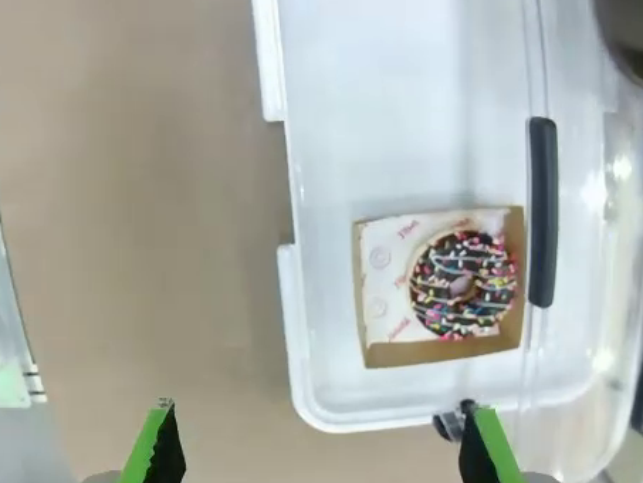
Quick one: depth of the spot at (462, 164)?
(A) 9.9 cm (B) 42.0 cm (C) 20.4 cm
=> B
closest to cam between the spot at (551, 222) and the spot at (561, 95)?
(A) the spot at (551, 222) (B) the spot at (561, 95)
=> A
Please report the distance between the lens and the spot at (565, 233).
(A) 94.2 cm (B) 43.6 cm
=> B
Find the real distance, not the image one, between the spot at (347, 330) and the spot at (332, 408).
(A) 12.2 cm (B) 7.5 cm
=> B
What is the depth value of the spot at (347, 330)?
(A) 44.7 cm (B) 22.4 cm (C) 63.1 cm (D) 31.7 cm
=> A
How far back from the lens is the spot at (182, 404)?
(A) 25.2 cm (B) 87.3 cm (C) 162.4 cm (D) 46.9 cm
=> D
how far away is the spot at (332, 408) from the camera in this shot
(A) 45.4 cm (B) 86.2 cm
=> A
